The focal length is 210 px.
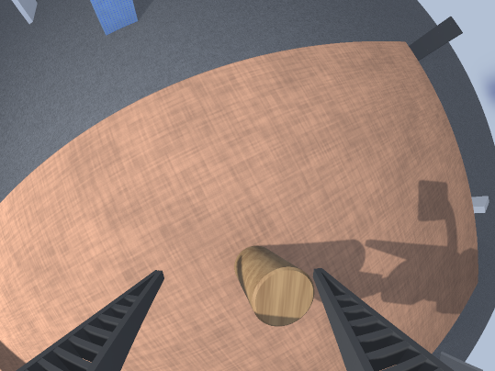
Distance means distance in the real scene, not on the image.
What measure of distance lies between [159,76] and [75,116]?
0.50 metres

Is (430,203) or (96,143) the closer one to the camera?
(96,143)

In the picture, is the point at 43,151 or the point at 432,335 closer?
the point at 432,335

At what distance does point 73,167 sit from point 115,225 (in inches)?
2.58

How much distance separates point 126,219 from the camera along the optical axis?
149mm

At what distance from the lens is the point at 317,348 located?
0.542 feet

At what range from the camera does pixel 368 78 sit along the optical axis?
0.21 metres

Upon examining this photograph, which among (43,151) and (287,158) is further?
(43,151)

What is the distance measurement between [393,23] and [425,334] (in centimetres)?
268.8

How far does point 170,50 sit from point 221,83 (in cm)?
110.4

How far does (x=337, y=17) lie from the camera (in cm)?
125.3

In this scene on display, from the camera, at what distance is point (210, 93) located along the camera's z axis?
17.3 centimetres

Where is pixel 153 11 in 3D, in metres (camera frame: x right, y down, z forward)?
(-0.610, -1.127, 0.975)

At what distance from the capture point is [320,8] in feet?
4.04

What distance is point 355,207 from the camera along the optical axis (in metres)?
0.19

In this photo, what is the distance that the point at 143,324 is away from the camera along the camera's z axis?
140 millimetres

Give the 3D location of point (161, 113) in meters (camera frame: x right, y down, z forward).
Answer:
(-0.072, -0.061, 0.163)
